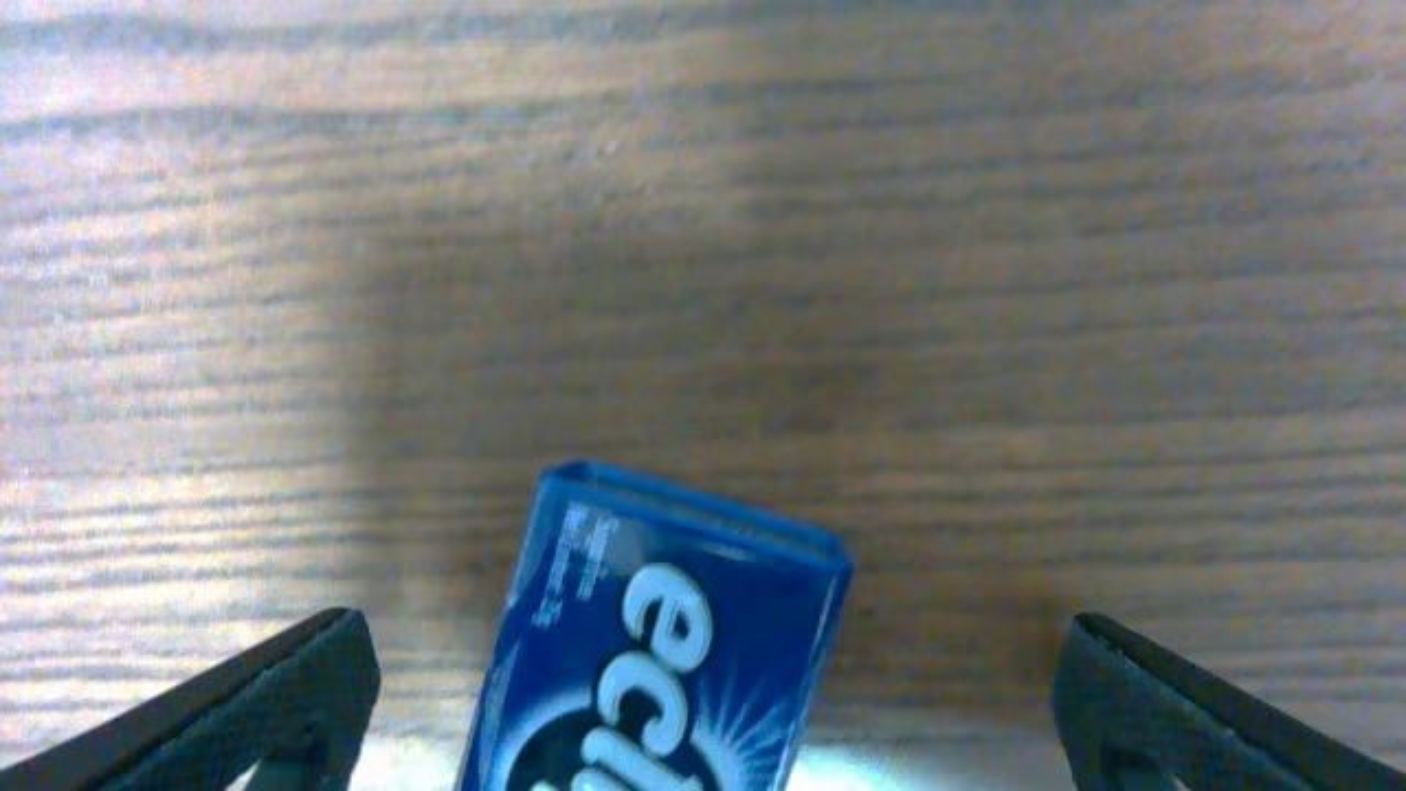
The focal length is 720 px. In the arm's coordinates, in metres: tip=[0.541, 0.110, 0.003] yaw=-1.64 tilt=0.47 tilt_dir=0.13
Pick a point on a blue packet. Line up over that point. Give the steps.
Blue packet: pixel (675, 594)
Going straight down, the gripper lands at: (700, 650)
Gap right in the image ≈ -0.001 m
Gap up in the image ≈ 0.011 m
Image right, in the arm's axes = (cos(yaw), sin(yaw)) = (cos(-1.64), sin(-1.64)) = (-0.069, -0.998)
Image up, in the arm's axes = (-sin(yaw), cos(yaw)) = (0.998, -0.069)
Move = gap right * image right + gap up * image up = -0.001 * (-0.069, -0.998) + 0.011 * (0.998, -0.069) = (0.011, 0.000) m
Goal = tip + move = (0.541, 0.110) + (0.011, 0.000) = (0.552, 0.110) m
Distance to move = sqrt(0.011^2 + 0.000^2) = 0.011 m
Lined up before moving (within 0.02 m)? 0.011 < 0.02, so yes
